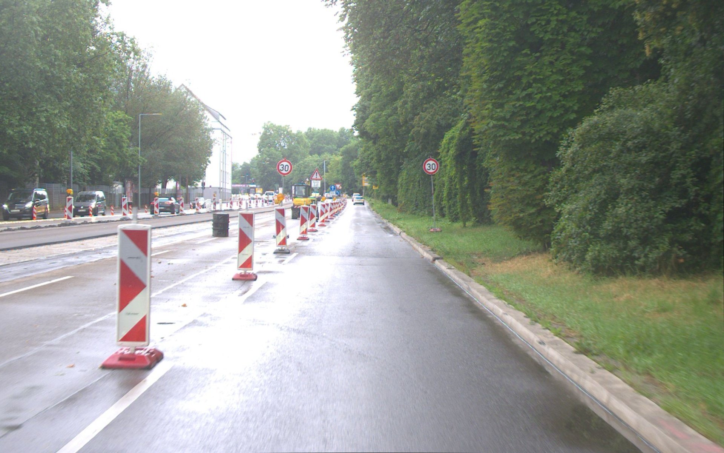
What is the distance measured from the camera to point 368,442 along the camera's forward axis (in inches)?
299

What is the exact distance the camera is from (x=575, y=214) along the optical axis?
69.3 feet

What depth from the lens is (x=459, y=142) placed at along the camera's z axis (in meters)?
64.2

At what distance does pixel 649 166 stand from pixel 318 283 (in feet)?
19.3

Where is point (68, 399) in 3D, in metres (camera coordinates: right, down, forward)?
(-2.03, 1.23, 8.99)

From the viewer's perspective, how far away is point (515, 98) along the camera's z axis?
25.9 metres

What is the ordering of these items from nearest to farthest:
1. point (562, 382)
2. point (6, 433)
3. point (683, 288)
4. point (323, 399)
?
point (6, 433) < point (323, 399) < point (562, 382) < point (683, 288)

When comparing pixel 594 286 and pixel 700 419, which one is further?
pixel 594 286

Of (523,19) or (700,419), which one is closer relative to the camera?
(700,419)

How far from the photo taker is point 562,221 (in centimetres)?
2573

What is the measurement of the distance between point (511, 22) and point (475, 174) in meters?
26.9

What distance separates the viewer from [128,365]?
1131 cm

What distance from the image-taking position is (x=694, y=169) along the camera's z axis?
19.5m

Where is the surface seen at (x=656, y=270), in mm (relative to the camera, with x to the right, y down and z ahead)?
(4528, 729, 19697)

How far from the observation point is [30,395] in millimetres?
9271

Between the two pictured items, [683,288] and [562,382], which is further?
[683,288]

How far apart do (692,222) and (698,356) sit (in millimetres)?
9961

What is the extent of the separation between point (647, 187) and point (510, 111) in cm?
599

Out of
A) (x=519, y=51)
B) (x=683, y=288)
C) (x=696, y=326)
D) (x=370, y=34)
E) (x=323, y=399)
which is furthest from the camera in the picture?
(x=370, y=34)

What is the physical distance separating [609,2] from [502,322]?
37.2ft

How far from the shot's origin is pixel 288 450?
7.45m

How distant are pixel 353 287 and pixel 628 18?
37.2ft

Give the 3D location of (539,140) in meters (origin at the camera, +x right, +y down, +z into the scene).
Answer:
(3.62, -1.62, 25.92)
